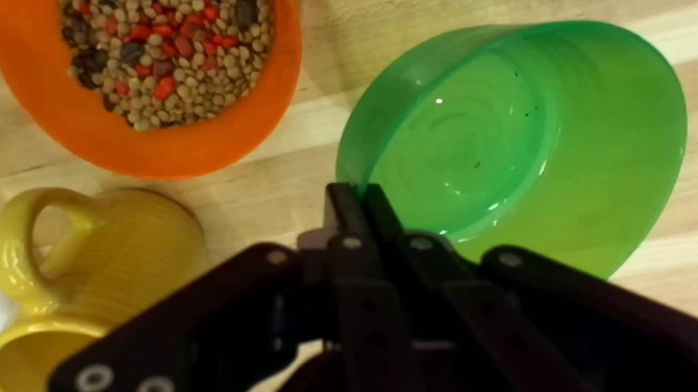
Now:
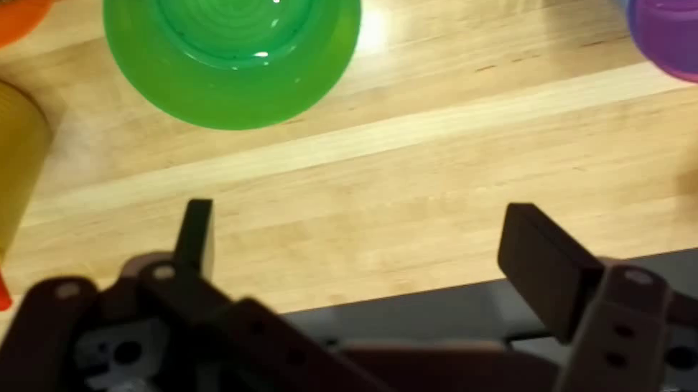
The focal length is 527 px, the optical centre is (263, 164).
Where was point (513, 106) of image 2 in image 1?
out of view
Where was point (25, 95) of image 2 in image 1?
[186, 212]
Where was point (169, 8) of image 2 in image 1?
hidden
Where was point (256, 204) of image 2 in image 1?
hidden
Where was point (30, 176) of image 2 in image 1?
hidden
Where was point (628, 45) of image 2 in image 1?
out of view
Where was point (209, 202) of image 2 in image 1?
moved
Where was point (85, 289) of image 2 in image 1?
on the gripper
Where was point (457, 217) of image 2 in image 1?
hidden
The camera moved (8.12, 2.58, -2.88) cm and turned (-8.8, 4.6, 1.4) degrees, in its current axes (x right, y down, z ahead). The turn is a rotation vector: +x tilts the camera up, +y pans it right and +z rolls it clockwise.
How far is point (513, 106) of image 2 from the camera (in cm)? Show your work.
In image 1: out of view, so can't triangulate
Depth ≈ 33.5 cm
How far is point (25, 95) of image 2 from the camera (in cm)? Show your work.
In image 1: (186, 212)
Lens distortion: small
Without the rotation = (186, 212) rotated by (8.8, -4.6, -1.4) degrees = (143, 133)
Parallax in x = 143 - 25 = 118 px
Pixels from centre = 143 - 263 = -120 px
Depth = (focal length × move right - pixels from centre × move ahead) / parallax = (527 × 8.12 - (-120) × (-2.88)) / 118 = (4279.24 - 345.6) / 118 = 3933.64 / 118 = 33.3 cm
